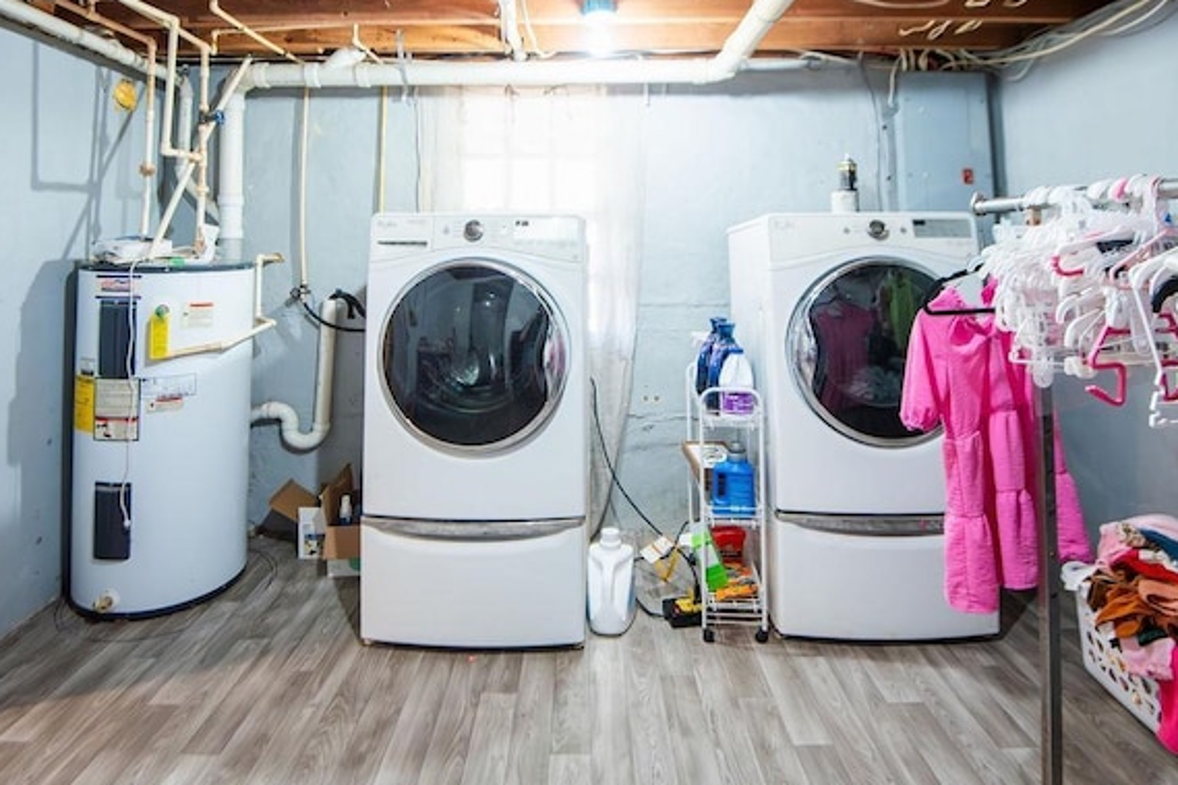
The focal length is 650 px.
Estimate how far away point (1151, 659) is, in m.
1.65
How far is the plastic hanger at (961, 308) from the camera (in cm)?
151.1
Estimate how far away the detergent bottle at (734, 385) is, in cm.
226.6
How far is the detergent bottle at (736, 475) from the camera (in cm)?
232.6
